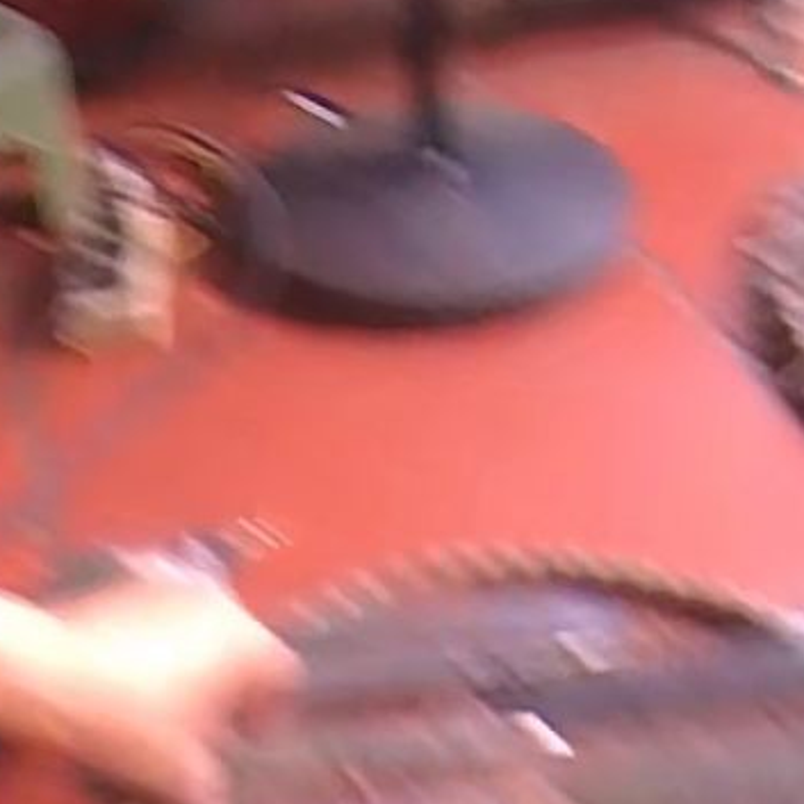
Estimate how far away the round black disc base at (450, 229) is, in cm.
94.7
